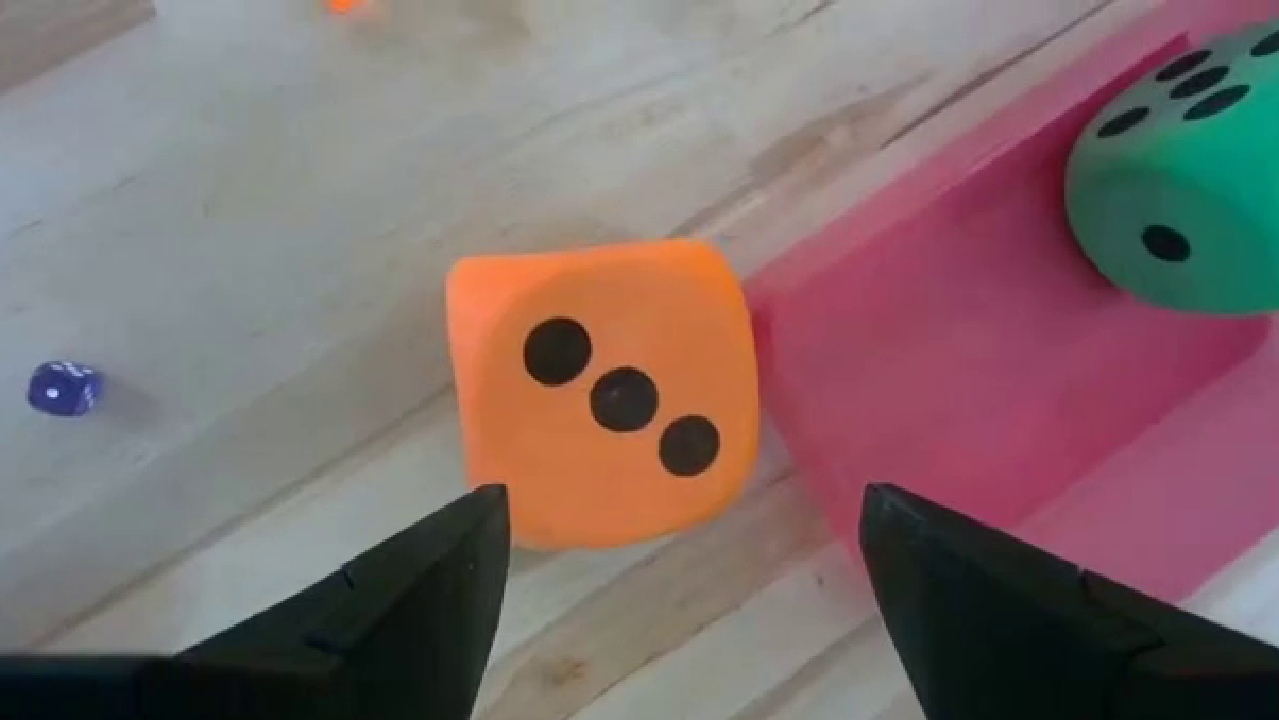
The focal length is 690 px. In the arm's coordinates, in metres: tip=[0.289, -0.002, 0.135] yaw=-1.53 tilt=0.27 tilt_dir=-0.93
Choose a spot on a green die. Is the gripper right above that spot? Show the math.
Green die: pixel (1186, 160)
Going straight down, the gripper lands at: (607, 411)
Error right in the picture ≈ 0.199 m
Error up in the picture ≈ 0.070 m
Picture right, in the arm's axes = (cos(yaw), sin(yaw)) = (cos(-1.53), sin(-1.53)) = (0.041, -0.999)
Picture up, in the arm's axes = (-sin(yaw), cos(yaw)) = (0.999, 0.041)
Move = error right × picture right + error up × picture up = 0.199 × (0.041, -0.999) + 0.070 × (0.999, 0.041) = (0.078, -0.196) m
New position = tip + move = (0.289, -0.002) + (0.078, -0.196) = (0.367, -0.198) m
Distance to move = √(0.078² + (-0.196)²) = 0.211 m
Lined up (within 0.02 m)? 0.211 ≥ 0.02, so no
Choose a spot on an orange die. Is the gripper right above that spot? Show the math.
Orange die: pixel (602, 340)
Going straight down, the gripper lands at: (607, 411)
Error right in the picture ≈ 0.000 m
Error up in the picture ≈ 0.018 m
Picture right, in the arm's axes = (cos(yaw), sin(yaw)) = (cos(-1.53), sin(-1.53)) = (0.041, -0.999)
Picture up, in the arm's axes = (-sin(yaw), cos(yaw)) = (0.999, 0.041)
Move = error right × picture right + error up × picture up = 0.000 × (0.041, -0.999) + 0.018 × (0.999, 0.041) = (0.018, 0.001) m
New position = tip + move = (0.289, -0.002) + (0.018, 0.001) = (0.307, -0.001) m
Distance to move = √(0.018² + 0.001²) = 0.018 m
Lined up (within 0.02 m)? 0.018 < 0.02, so yes
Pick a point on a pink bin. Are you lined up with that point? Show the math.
Pink bin: pixel (1082, 413)
Going straight down, the gripper lands at: (607, 411)
Error right in the picture ≈ 0.235 m
Error up in the picture ≈ -0.032 m
Picture right, in the arm's axes = (cos(yaw), sin(yaw)) = (cos(-1.53), sin(-1.53)) = (0.041, -0.999)
Picture up, in the arm's axes = (-sin(yaw), cos(yaw)) = (0.999, 0.041)
Move = error right × picture right + error up × picture up = 0.235 × (0.041, -0.999) + (-0.032) × (0.999, 0.041) = (-0.022, -0.236) m
New position = tip + move = (0.289, -0.002) + (-0.022, -0.236) = (0.267, -0.238) m
Distance to move = √((-0.022)² + (-0.236)²) = 0.237 m
Lined up (within 0.02 m)? 0.237 ≥ 0.02, so no
